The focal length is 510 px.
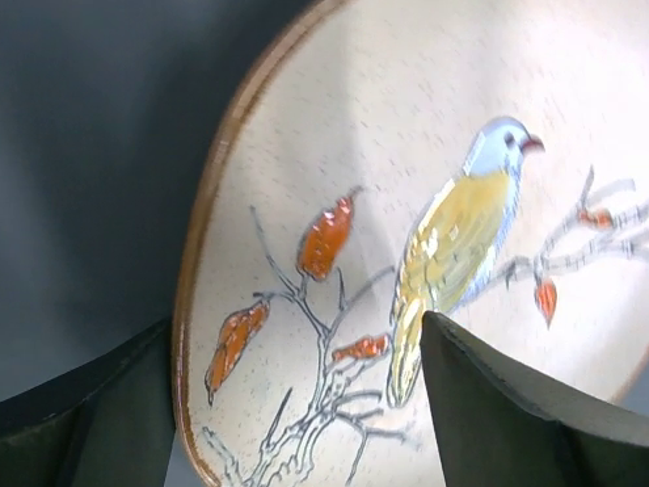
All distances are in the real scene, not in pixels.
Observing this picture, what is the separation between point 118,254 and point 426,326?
0.279ft

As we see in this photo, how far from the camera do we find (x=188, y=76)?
12.2 cm

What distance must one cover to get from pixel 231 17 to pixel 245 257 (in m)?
0.057

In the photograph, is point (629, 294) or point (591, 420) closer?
point (591, 420)

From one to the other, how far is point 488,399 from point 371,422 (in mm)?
81

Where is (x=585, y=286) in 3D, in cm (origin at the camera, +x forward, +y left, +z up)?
(19.0, -9.5, -1.6)

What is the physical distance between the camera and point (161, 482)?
121mm

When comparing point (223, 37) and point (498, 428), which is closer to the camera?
point (498, 428)

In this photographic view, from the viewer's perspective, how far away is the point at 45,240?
0.401 ft

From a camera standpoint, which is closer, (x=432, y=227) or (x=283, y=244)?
(x=283, y=244)

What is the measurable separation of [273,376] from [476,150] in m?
0.086

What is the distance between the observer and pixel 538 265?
6.99 inches

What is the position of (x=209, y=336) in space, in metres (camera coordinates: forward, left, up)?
(0.126, 0.029, -0.023)

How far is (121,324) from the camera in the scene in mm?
138

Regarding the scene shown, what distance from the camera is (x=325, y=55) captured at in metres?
0.116

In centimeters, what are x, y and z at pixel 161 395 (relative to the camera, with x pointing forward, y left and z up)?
(12.1, 3.9, -3.7)

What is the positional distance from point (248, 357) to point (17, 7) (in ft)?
0.314

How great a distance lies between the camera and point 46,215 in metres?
0.120

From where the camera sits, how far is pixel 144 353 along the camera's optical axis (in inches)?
4.33

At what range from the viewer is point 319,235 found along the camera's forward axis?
0.133m

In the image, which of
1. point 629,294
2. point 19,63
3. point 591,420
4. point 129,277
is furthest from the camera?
point 629,294

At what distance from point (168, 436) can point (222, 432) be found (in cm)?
1.7

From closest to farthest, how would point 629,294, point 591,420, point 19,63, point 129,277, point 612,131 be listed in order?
1. point 591,420
2. point 19,63
3. point 129,277
4. point 612,131
5. point 629,294
